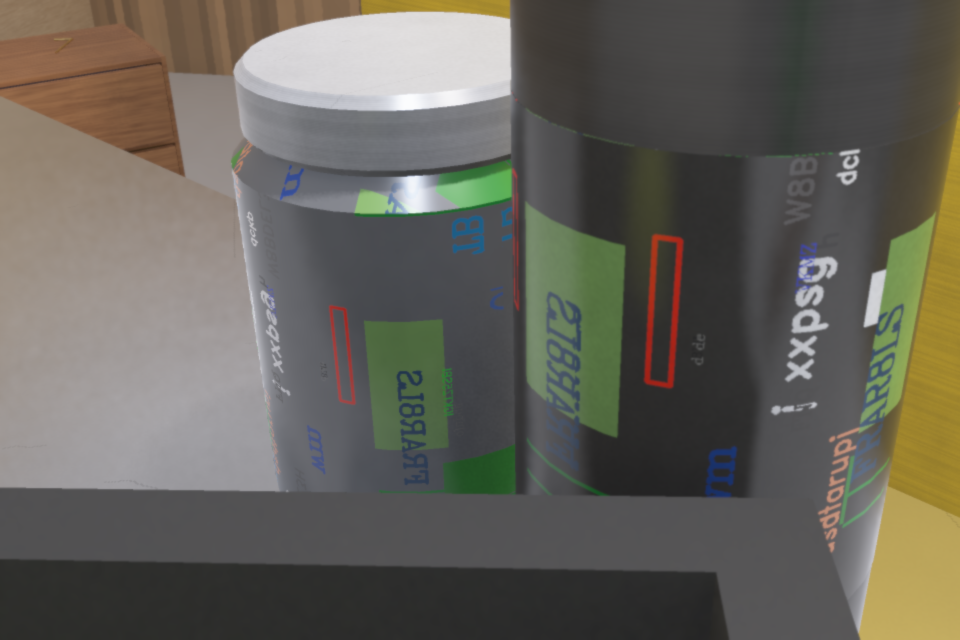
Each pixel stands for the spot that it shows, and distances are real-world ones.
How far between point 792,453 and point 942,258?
0.406 metres

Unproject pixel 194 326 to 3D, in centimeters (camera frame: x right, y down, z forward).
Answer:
(-8.7, 0.2, 33.3)

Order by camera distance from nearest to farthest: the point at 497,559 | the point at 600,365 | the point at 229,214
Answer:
the point at 497,559 → the point at 600,365 → the point at 229,214

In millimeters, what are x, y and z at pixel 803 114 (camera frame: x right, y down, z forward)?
(36, -23, 122)

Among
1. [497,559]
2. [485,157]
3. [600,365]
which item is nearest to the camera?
[497,559]

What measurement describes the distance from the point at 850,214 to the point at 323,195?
9.9cm

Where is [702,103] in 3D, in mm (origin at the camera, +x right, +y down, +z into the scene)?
(25, -24, 123)

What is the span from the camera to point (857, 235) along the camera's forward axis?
132 mm

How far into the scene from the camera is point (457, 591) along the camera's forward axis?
126mm

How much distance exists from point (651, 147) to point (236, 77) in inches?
4.19

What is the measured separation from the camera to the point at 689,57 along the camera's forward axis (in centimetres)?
12.1

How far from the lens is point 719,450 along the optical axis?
0.474 feet

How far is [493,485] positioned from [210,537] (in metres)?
0.103

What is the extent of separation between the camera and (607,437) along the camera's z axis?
150mm

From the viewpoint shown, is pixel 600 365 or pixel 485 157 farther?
pixel 485 157

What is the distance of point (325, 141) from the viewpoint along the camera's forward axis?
19.2 cm

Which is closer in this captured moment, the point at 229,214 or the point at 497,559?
the point at 497,559

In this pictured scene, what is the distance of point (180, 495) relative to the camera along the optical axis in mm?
137

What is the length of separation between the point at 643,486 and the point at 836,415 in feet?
0.090

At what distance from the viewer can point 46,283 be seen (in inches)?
14.26

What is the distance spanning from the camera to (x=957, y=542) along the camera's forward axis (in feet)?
0.780

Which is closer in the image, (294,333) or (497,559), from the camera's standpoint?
(497,559)

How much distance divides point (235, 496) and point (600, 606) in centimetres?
4.7
